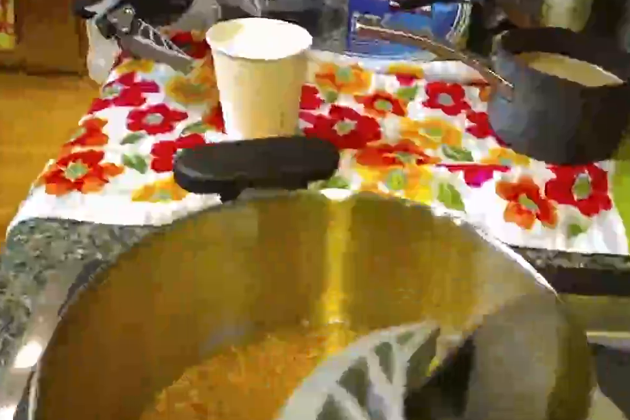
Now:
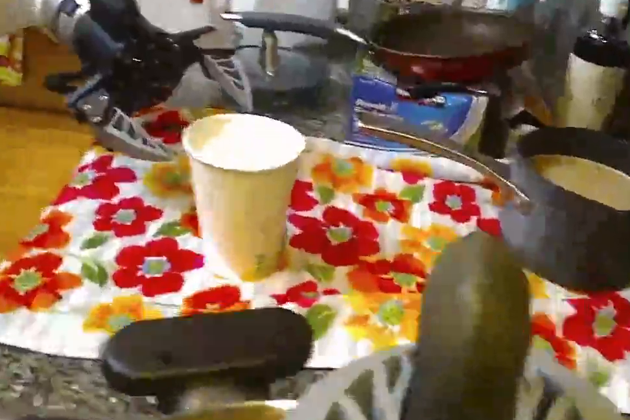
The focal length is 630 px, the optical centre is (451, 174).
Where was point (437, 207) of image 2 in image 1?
[430, 103]
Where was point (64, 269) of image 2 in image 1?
[107, 160]
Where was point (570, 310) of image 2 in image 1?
[551, 176]
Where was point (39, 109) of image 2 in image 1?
[34, 71]
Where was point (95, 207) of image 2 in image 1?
[126, 112]
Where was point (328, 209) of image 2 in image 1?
[334, 108]
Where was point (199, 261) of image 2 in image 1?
hidden
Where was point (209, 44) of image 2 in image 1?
out of view
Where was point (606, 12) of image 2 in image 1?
out of view
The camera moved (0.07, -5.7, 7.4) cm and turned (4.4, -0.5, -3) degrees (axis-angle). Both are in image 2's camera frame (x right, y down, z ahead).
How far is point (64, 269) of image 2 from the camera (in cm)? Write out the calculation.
Same point in image 1: (107, 160)
Lens distortion: too large to triangulate
Estimated depth: about 45.2 cm
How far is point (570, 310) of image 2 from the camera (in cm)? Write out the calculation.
Same point in image 1: (551, 176)
Lens distortion: small
With the camera's turn undone = (551, 176) rotated by (-4.4, 0.5, 3) degrees = (555, 230)
Disparity in y = 230 - 310 = -80 px
Pixels from centre = 230 - 174 = 56 px
Depth = (focal length * move down - pixels from centre * move ahead) / disparity = (630 * (-5.7) - 56 * 7.4) / (-80) = (-3591 - 414.4) / (-80) = -4005.4 / (-80) = 50.1 cm
